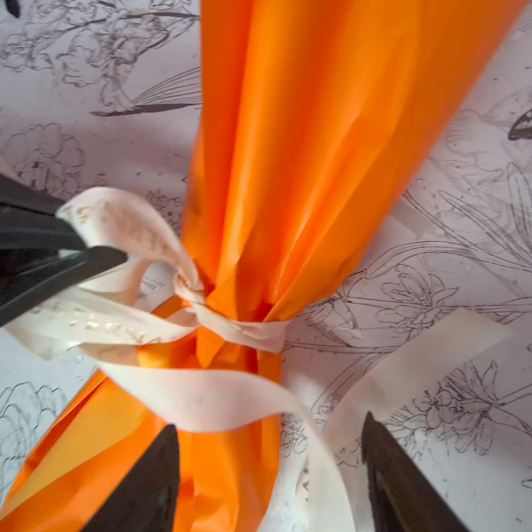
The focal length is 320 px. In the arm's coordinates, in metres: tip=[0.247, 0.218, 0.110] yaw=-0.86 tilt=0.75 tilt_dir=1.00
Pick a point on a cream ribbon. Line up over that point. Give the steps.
Cream ribbon: at (217, 401)
Going straight down, the gripper lands at: (312, 393)
Error right in the picture ~ -0.033 m
Error up in the picture ~ 0.005 m (as if seen from straight overhead; perspective puts the point's pixel below the landing spot)
Picture right, in the arm's axes = (cos(yaw), sin(yaw)) = (cos(-0.86), sin(-0.86)) = (0.652, -0.758)
Picture up, in the arm's axes = (-sin(yaw), cos(yaw)) = (0.758, 0.652)
Move = error right * picture right + error up * picture up = -0.033 * (0.652, -0.758) + 0.005 * (0.758, 0.652) = (-0.018, 0.028) m
Goal = tip + move = (0.247, 0.218) + (-0.018, 0.028) = (0.229, 0.246) m
Distance to move = sqrt((-0.018)**2 + 0.028**2) = 0.033 m
Lined up to begin with (within 0.02 m)? 0.033 >= 0.02, so no
